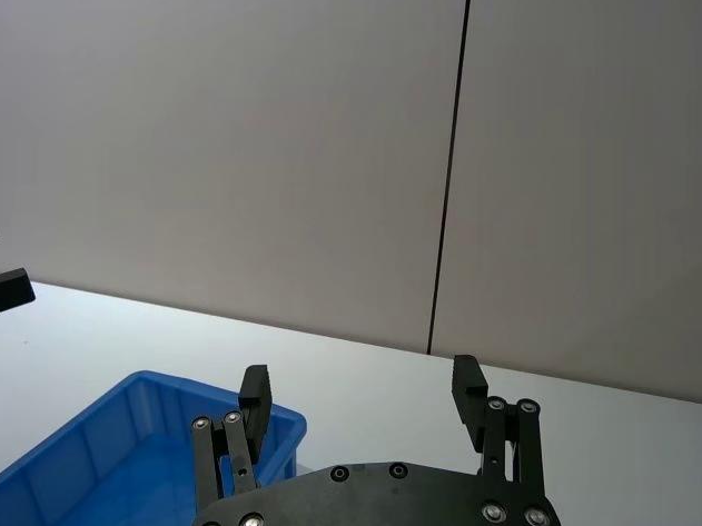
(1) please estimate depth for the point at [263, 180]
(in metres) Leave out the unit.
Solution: 0.550
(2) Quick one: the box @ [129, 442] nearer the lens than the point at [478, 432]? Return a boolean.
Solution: False
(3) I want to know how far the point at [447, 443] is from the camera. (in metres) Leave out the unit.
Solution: 0.429
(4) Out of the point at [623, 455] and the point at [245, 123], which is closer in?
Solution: point at [623, 455]
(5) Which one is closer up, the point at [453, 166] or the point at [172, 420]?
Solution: point at [172, 420]
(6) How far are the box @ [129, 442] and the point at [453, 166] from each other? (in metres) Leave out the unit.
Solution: 0.422
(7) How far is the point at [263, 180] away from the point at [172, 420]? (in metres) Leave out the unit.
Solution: 0.295
